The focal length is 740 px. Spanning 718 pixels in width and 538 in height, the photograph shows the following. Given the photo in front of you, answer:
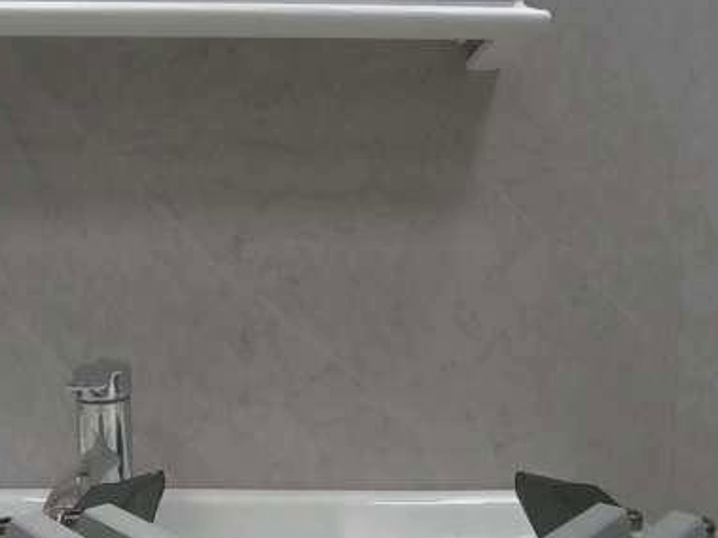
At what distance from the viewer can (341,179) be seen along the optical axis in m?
0.641

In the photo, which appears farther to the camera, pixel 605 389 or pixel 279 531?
pixel 605 389

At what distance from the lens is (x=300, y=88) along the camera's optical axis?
63.7 cm

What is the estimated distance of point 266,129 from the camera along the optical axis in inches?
25.00

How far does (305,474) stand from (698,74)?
0.486m

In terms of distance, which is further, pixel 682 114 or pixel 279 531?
pixel 682 114

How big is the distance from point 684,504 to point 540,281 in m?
0.248

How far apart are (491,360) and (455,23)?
0.933ft

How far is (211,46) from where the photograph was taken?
63.0 centimetres

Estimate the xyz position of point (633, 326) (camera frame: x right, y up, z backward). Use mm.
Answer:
(241, -52, -667)

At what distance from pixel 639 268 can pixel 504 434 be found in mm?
188

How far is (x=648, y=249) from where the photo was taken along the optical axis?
668mm

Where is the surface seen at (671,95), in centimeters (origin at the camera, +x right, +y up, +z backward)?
(26.9, 14.9, -66.7)

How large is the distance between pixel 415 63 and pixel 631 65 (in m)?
0.187

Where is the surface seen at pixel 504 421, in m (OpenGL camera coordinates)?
(0.128, -0.136, -0.658)

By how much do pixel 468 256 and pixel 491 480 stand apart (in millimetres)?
200

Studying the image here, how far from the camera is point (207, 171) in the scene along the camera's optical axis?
63.1cm

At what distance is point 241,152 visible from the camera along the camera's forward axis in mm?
633

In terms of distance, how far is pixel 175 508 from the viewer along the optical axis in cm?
61.4

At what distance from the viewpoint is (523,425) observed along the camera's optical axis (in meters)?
0.659
